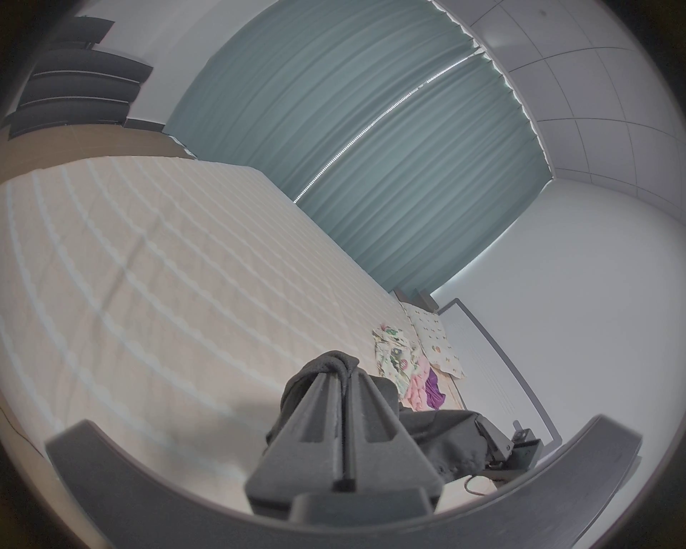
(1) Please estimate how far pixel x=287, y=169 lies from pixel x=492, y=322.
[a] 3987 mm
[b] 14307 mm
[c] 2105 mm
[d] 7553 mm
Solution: [c]
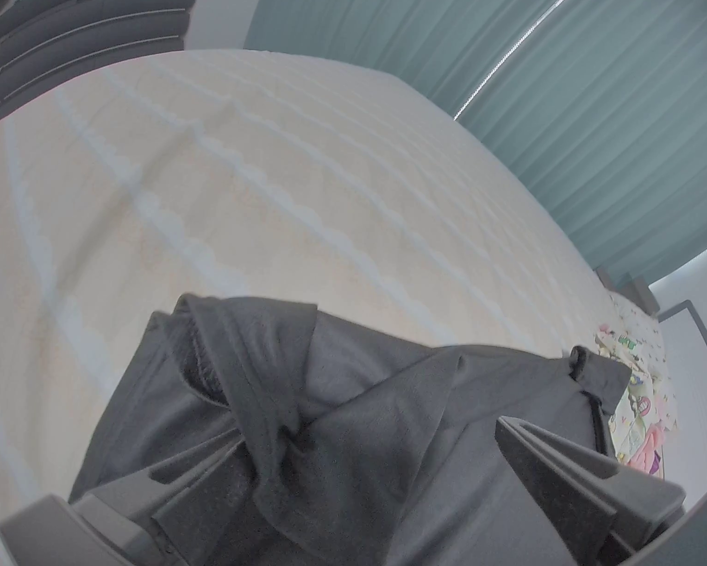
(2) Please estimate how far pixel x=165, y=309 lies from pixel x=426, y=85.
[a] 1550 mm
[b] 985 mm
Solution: [a]
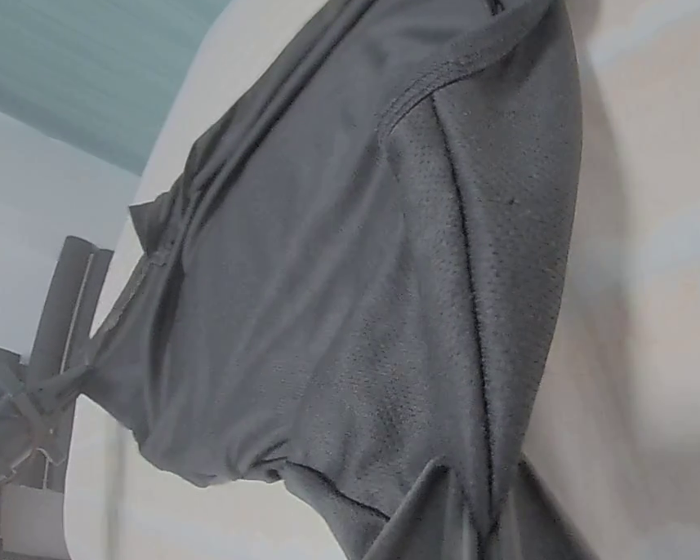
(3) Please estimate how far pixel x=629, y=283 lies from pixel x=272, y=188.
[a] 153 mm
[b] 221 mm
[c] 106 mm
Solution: [b]
